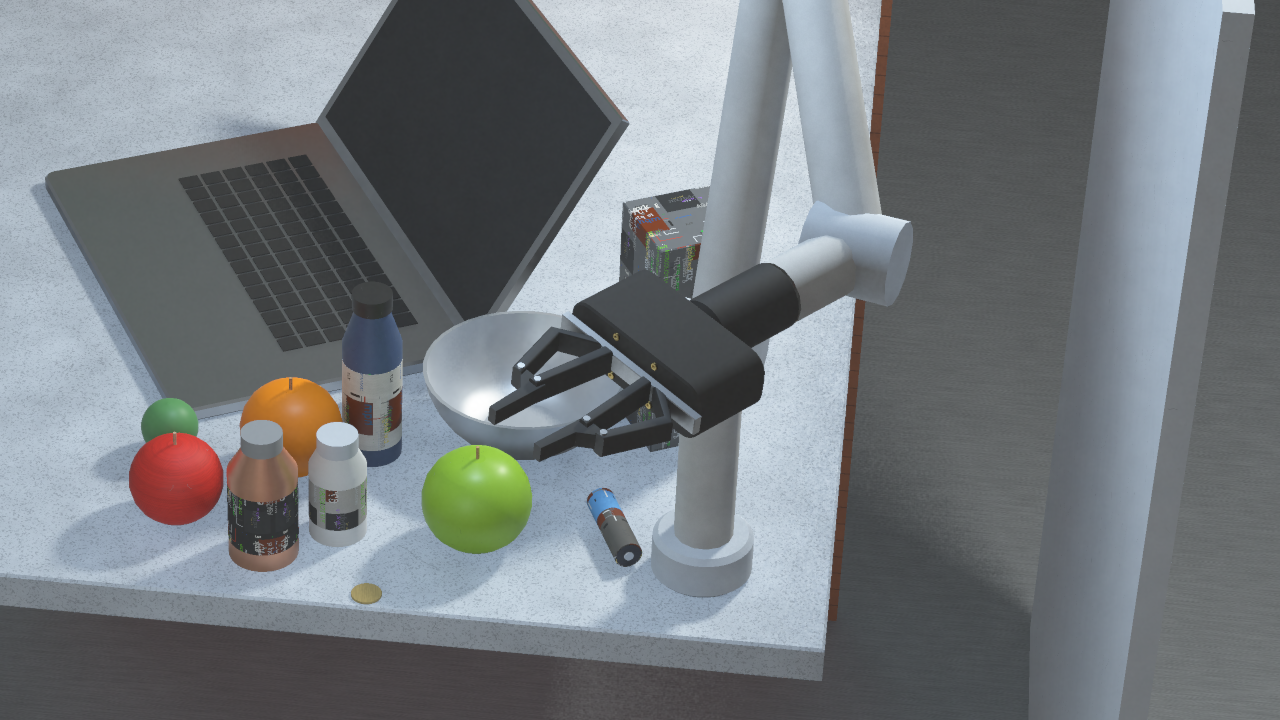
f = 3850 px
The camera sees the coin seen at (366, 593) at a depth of 9 ft.
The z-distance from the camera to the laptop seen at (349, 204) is 10 ft.
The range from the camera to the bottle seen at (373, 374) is 9 ft.
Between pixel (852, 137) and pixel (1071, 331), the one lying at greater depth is pixel (1071, 331).
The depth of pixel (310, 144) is 11 ft.
